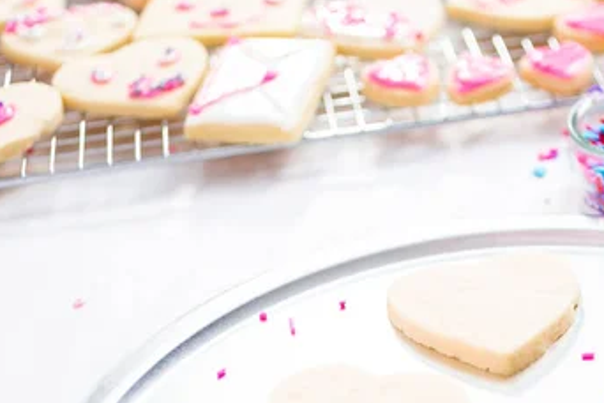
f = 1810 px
Question: What depth would a depth sensor at the camera report for the pink icing cookie at (479, 80)?
A) 9.5 inches
B) 58.4 inches
C) 17.4 inches
D) 31.9 inches
Answer: D

Question: Find the distance between the surface at (278, 165) and the camera.
A) 62.1 inches
B) 122.9 inches
C) 31.4 inches
Answer: C

Question: What's the range from the camera to the surface at (299, 400)?
A) 25.0 inches
B) 50.9 inches
Answer: A

